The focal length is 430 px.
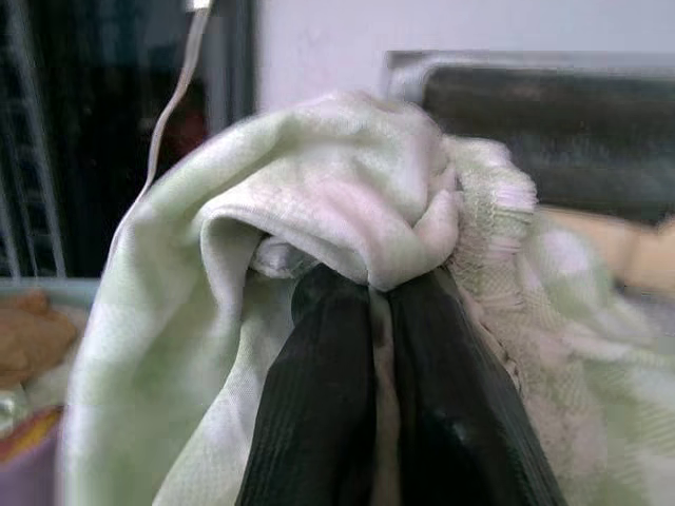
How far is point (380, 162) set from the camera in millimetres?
85

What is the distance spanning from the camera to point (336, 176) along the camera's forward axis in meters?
0.079

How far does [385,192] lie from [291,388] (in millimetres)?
41

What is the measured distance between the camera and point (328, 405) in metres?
0.058

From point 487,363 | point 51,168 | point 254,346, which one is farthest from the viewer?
point 51,168

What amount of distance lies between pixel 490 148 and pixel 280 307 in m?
0.070

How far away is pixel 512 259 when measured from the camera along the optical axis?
3.82 inches

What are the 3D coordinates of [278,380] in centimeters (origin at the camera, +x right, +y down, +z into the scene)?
(-0.9, 2.0, 6.3)

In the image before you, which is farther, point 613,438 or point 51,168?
point 51,168

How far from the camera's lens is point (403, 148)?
3.39 inches

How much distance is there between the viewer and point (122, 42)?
35.62 inches

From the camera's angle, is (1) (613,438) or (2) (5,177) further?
(2) (5,177)

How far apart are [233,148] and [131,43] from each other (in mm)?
1010

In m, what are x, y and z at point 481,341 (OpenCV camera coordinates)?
(0.023, 0.015, 0.068)

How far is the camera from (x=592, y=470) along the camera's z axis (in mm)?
80

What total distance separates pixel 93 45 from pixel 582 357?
1113 mm

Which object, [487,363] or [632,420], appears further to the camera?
[632,420]

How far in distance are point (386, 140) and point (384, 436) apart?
0.054 metres

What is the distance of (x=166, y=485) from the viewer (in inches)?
2.88

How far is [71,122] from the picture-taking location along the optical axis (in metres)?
1.001

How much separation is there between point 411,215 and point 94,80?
1105 mm

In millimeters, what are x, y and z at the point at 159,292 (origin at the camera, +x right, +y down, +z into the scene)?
(-33, 8, 80)

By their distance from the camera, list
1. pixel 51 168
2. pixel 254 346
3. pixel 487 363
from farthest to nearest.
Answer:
pixel 51 168 > pixel 254 346 > pixel 487 363
